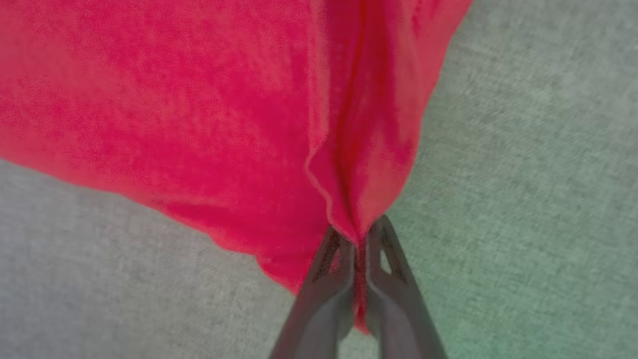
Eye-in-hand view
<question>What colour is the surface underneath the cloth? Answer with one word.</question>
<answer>Grey</answer>
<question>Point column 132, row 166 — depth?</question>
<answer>It's roughly 11.4 cm from the lens.</answer>
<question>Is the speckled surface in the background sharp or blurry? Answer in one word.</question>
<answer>Blurry</answer>
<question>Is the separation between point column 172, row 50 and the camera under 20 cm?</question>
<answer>Yes</answer>
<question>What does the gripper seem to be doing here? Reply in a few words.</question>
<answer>Gripping a piece of cloth</answer>
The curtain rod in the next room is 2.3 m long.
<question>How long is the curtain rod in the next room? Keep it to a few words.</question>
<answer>2.3 m</answer>
